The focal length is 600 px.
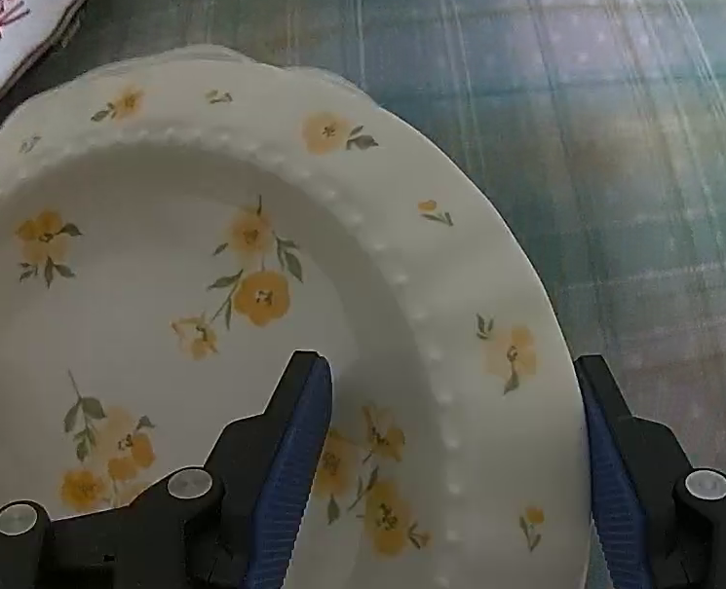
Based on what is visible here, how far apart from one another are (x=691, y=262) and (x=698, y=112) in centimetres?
5.4

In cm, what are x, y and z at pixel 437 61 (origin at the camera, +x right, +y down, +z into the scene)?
(2.4, -7.7, 18.8)

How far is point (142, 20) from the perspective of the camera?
216 millimetres

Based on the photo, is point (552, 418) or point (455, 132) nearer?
point (552, 418)

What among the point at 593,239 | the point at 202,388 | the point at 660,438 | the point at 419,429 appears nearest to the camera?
the point at 660,438

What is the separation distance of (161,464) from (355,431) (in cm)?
5.2

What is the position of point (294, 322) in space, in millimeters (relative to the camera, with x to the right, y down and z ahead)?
(-15, 6, 135)

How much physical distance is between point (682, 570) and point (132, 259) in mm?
139

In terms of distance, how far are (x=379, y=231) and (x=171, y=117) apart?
2.40 inches

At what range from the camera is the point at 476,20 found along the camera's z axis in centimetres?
19.0

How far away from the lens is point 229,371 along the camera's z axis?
139 mm

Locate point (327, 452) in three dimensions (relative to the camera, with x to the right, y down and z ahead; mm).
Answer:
(-8, 34, 125)

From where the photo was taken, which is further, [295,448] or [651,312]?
[651,312]

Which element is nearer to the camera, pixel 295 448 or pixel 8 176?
pixel 295 448

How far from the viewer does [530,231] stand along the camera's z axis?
0.554ft

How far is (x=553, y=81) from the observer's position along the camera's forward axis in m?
0.180

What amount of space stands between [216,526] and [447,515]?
4.3 centimetres

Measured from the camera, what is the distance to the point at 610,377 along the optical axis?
102mm

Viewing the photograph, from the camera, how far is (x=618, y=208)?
16.6cm

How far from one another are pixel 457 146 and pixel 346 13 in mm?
69

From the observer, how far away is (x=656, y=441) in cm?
8.5

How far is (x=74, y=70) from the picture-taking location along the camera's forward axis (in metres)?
0.215

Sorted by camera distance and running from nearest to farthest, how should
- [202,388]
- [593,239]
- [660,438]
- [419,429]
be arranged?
[660,438], [419,429], [202,388], [593,239]
